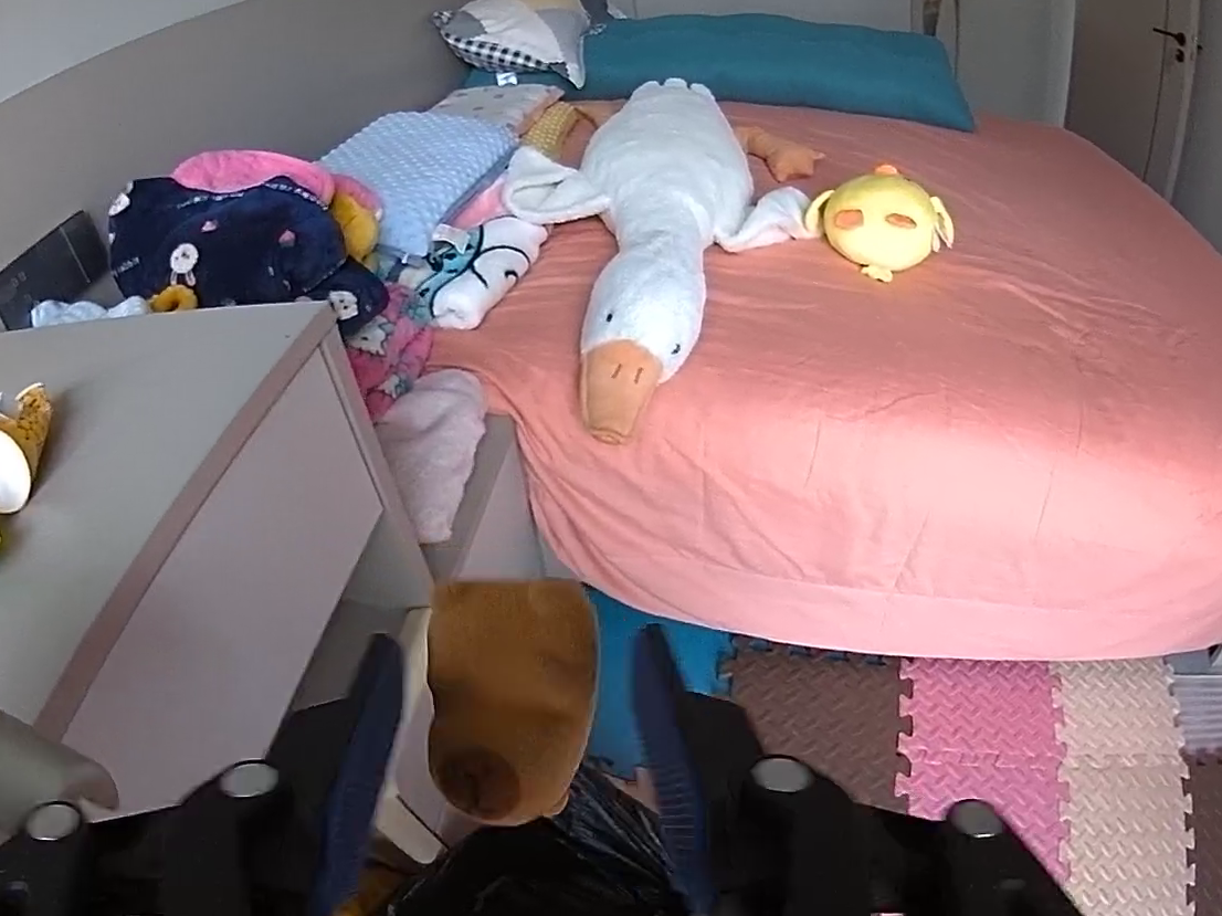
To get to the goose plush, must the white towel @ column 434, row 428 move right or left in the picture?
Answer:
Right.
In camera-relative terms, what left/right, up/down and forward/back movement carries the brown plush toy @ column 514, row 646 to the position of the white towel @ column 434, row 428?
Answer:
8.8 centimetres left / 8.5 centimetres up / 60.6 centimetres forward.
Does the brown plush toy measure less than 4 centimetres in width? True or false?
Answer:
True.
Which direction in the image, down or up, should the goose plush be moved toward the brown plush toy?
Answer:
Down.
